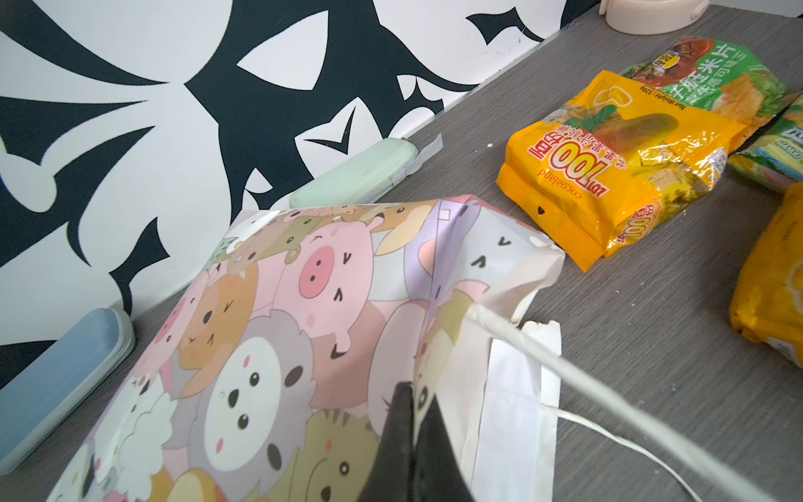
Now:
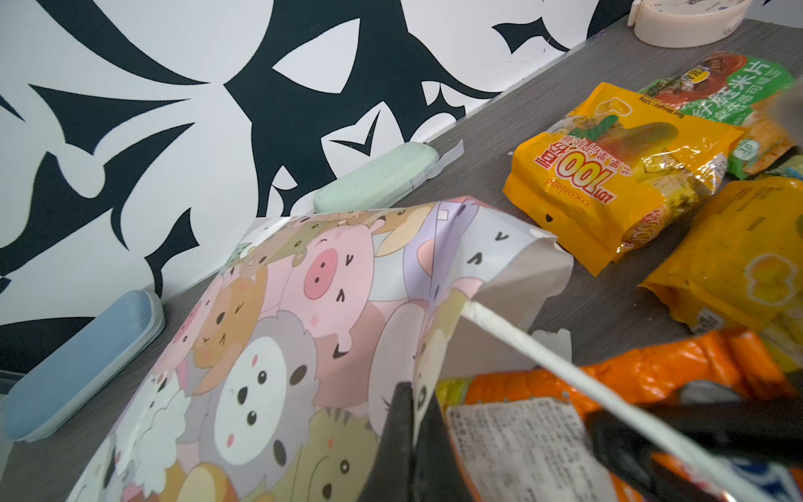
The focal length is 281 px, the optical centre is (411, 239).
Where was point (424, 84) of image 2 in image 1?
[400, 78]
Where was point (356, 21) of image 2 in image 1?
[325, 14]
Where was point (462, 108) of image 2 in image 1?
[440, 102]
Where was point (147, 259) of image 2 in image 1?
[112, 274]
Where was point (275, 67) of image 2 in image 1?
[239, 64]
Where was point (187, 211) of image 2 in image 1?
[153, 221]
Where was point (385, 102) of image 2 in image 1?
[360, 98]
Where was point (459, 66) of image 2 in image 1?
[434, 59]
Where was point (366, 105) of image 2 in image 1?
[340, 101]
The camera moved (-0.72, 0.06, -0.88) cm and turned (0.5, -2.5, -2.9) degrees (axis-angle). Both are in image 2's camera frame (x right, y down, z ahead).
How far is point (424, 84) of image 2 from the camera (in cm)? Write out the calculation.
Match in image 1: (400, 78)
Lens distortion: small, but non-square pixels can throw off triangulation
Depth ~ 42.5 cm
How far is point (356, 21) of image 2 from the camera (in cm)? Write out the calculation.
Match in image 1: (325, 14)
Lens distortion: small, but non-square pixels can throw off triangulation
Depth ~ 34.0 cm
